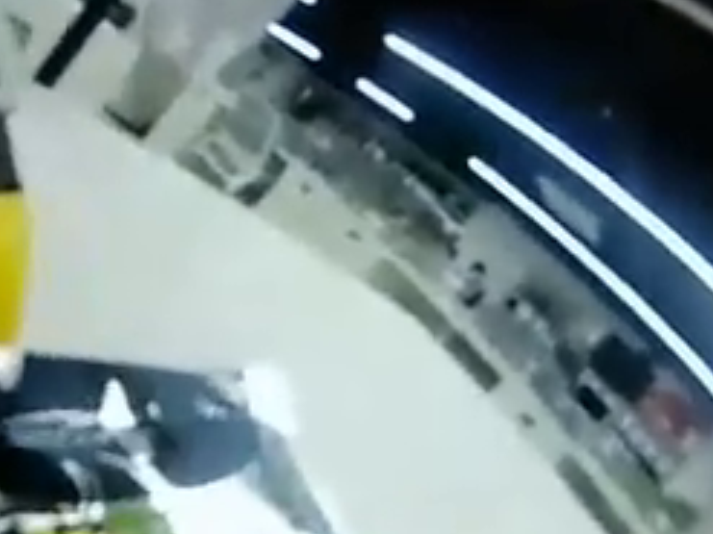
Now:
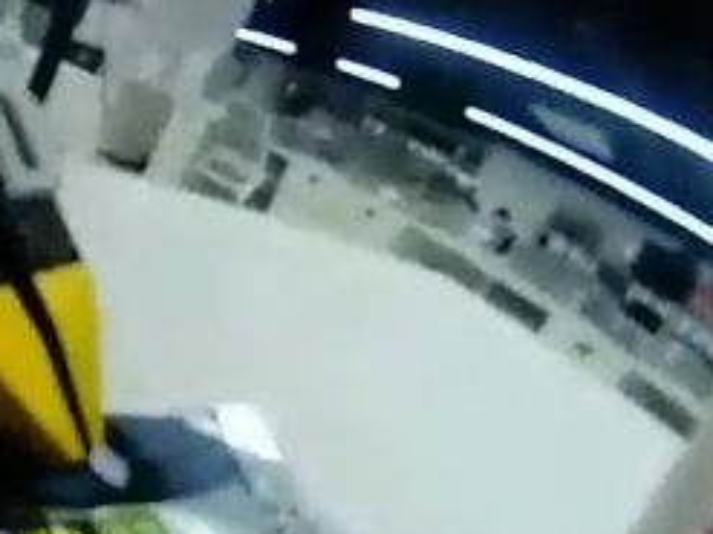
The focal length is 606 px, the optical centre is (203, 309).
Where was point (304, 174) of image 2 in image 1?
[298, 180]
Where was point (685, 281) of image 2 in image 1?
[639, 381]
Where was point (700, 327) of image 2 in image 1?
[640, 426]
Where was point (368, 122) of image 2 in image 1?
[370, 146]
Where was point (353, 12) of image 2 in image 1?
[387, 38]
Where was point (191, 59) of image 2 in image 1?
[220, 42]
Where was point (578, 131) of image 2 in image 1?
[575, 211]
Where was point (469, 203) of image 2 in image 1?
[448, 249]
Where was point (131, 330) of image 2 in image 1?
[139, 322]
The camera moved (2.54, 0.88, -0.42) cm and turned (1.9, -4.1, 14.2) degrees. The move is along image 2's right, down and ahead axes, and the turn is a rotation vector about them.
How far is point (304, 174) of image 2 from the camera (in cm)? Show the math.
Same point in image 1: (298, 180)
Lens distortion: small
Corrected for the turn = (298, 180) rotated by (-1.9, 4.1, -14.2) degrees = (309, 175)
Disparity in x = 309 - 304 = 5 px, too small to triangulate
Depth ≈ 295.7 cm
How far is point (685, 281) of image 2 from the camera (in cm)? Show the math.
Same point in image 1: (639, 381)
Lens distortion: too large to triangulate
Depth ≈ 365.2 cm
